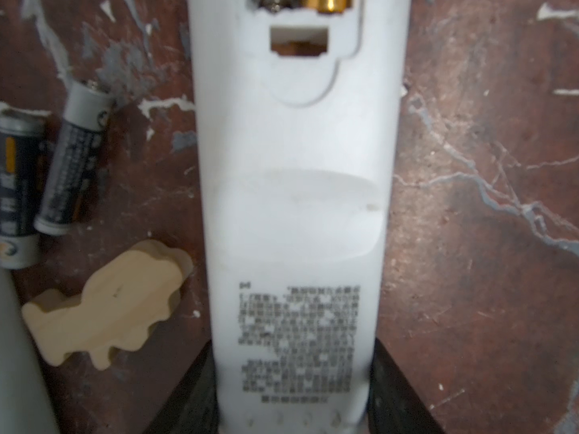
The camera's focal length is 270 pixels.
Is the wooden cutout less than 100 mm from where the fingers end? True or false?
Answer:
True.
